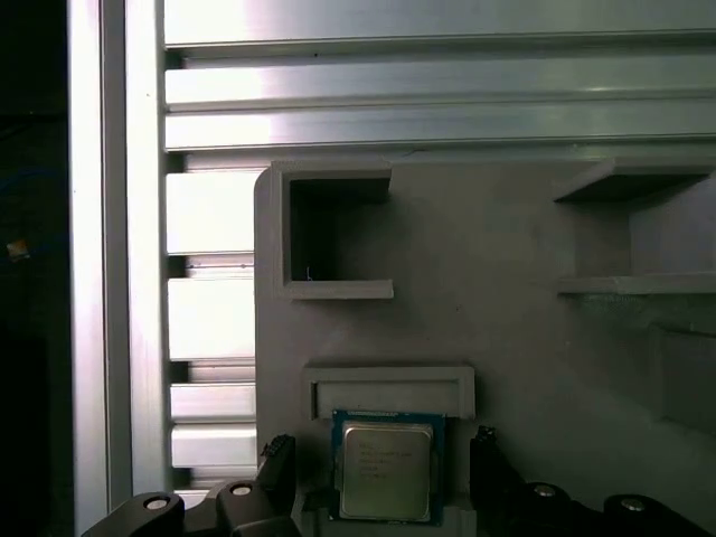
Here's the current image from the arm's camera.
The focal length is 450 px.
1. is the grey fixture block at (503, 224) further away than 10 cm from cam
Yes
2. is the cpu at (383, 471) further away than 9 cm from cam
Yes
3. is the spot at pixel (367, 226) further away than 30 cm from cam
No
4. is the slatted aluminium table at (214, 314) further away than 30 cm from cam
No
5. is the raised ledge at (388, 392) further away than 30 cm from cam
No
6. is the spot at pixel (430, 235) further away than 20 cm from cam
No
